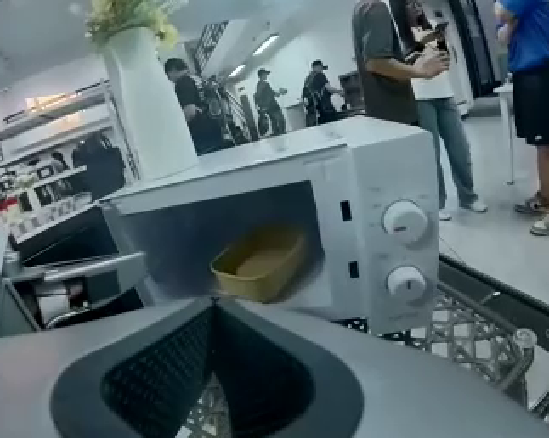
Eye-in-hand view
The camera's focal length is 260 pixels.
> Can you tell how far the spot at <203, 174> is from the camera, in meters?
Close to 0.298 meters.
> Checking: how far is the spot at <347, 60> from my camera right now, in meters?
It's about 3.533 meters away.
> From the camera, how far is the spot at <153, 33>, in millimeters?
About 304 millimeters.
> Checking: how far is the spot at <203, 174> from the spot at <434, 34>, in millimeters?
1753 millimeters or so.
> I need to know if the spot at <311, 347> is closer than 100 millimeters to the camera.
yes
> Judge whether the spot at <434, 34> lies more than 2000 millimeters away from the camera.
no
